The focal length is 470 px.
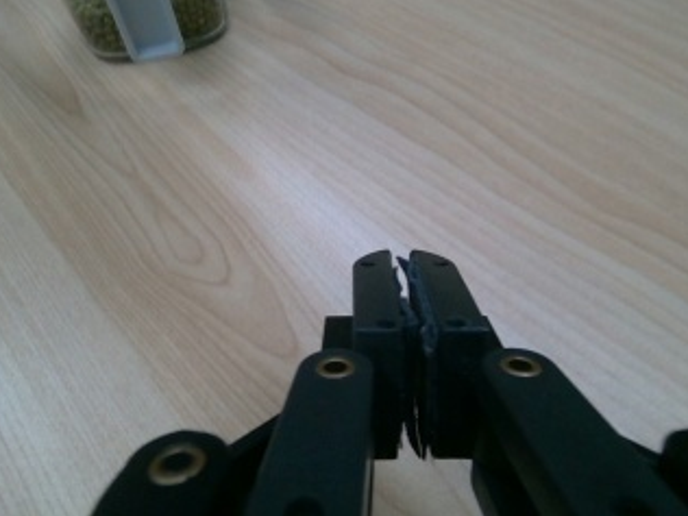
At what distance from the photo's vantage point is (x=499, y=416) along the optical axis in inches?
2.44

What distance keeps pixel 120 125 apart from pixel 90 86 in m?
0.036

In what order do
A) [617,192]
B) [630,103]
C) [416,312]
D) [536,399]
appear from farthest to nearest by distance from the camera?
1. [630,103]
2. [617,192]
3. [416,312]
4. [536,399]

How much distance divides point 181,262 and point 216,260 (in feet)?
0.041

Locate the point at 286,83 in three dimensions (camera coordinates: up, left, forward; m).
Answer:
(0.084, 0.028, 0.229)

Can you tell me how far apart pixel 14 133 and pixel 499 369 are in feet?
0.759

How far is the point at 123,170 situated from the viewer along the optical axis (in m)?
0.198

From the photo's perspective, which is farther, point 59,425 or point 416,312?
point 59,425

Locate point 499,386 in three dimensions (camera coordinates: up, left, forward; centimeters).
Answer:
(-1.8, -2.1, 6.4)

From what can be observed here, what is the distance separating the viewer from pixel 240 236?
7.07 inches

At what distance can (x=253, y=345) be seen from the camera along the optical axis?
15.6 cm

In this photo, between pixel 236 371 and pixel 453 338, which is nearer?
pixel 453 338

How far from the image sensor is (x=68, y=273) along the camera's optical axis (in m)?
0.171

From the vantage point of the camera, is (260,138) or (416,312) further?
(260,138)

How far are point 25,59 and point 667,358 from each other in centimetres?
31.2

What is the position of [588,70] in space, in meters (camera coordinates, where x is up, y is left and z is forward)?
(0.094, -0.123, 0.232)

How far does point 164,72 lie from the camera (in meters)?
0.234

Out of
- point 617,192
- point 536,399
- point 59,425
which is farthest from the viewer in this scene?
point 617,192

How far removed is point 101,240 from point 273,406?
92 millimetres

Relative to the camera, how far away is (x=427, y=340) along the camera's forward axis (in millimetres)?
78

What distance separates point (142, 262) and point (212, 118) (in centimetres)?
7.8

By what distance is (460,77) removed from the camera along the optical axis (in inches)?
9.09

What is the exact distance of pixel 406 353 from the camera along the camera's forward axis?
81 millimetres
